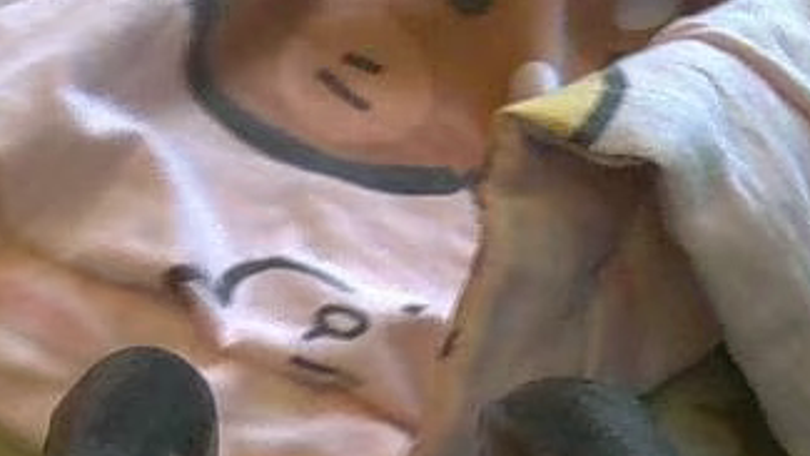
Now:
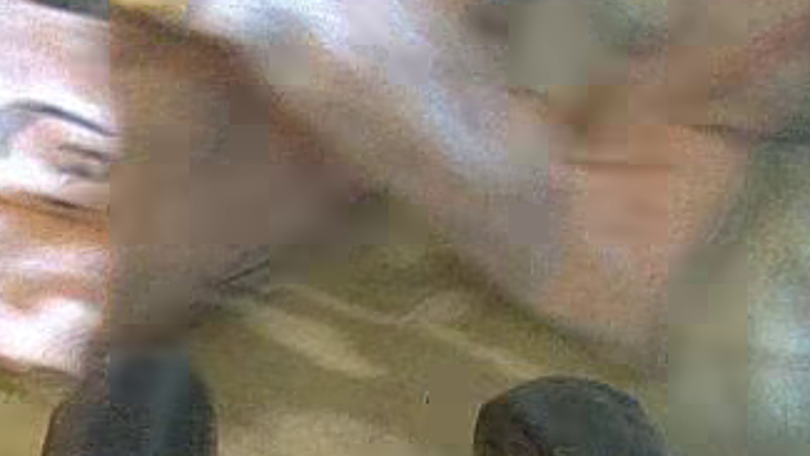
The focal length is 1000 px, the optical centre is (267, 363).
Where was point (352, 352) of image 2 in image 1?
out of view
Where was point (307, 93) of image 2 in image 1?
[712, 235]
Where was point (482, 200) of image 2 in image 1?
out of view
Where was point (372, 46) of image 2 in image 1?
[772, 198]
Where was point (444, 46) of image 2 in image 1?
out of view
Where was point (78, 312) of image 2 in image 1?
out of view
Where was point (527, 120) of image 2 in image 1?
out of view
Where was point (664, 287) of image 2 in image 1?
out of view
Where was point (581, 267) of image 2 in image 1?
out of view
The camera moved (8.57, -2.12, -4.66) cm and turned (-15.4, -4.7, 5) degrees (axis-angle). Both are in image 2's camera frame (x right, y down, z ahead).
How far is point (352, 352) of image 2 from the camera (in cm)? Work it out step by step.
In image 1: out of view, so can't triangulate
Depth ≈ 29.2 cm
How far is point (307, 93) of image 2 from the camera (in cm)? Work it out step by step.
In image 1: (712, 235)
Lens distortion: small
With the camera's turn undone = (712, 235) rotated by (15.4, 4.7, -5) degrees = (830, -116)
Disparity in x = 830 − 307 = 523 px
Pixels from centre = 830 − 267 = 563 px
Depth = (focal length × move right − pixels from centre × move ahead) / disparity = (1000 × 8.57 − 563 × (-4.66)) / 523 = (8570 − (-2623.58)) / 523 = 11193.58 / 523 = 21.4 cm
